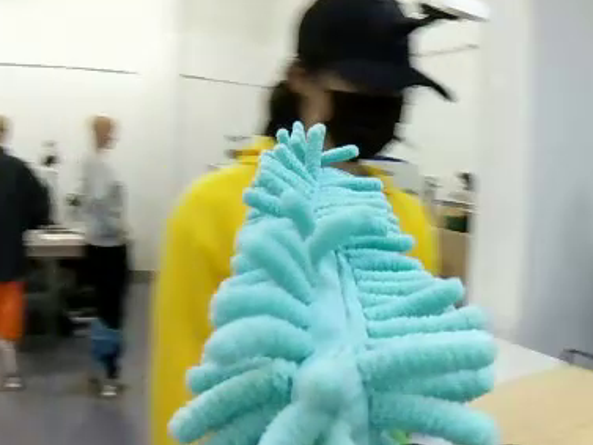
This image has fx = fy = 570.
Answer this for the image: the point at (60,409) closer to the camera than the point at (206,260)?
Answer:
no
Along the optical axis, what's the offset from the point at (534,202) to the point at (431,125) in metres?
Answer:
2.25 m
Which of the point at (164,183) and the point at (107,404) is the camera farther from?
Answer:
the point at (164,183)
How far does the camera sit from the point at (164,153) in metres?
Answer:
6.16 m
Quick check: how far is the point at (164,153) from the point at (534,202) in metres?
Answer:
4.84 m
Estimate the distance that separates the point at (107,404) and the point at (206,260). In metres, please.
Answer:
2.99 m
